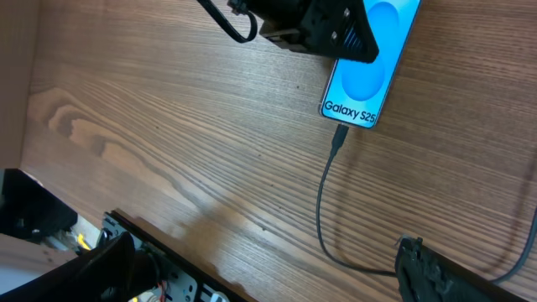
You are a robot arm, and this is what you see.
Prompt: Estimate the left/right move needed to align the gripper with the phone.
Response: Something like 10.0 cm to the right.

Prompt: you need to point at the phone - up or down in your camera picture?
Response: Needs to go up.

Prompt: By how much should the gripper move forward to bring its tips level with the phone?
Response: Close to 22.4 cm.

